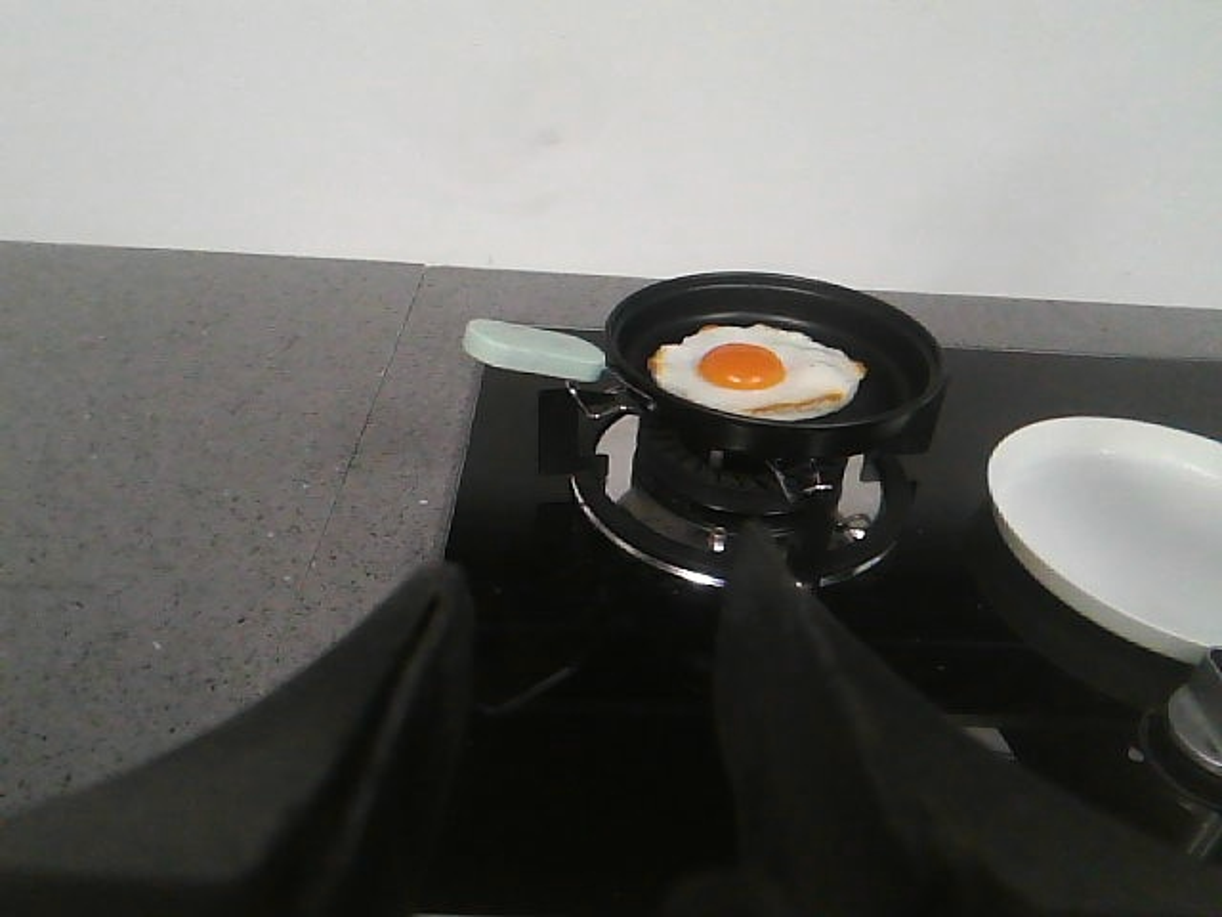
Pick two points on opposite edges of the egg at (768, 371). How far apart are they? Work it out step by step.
Real size ≈ 10.2 cm
Opposite edges: (650, 358), (857, 381)
Size in the image = sqrt((857 - 650)^2 + (381 - 358)^2) = 208 px
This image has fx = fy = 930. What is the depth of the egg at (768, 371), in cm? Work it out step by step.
Distance from the camera = focal length * real size / size in the image = 930 * 10.2 / 208 = 45.6 cm
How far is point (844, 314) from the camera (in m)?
0.510
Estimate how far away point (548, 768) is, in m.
0.349
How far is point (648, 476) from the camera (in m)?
0.474
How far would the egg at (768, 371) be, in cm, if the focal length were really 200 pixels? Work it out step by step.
Distance from the camera = focal length * real size / size in the image = 200 * 10.2 / 208 = 9.8 cm
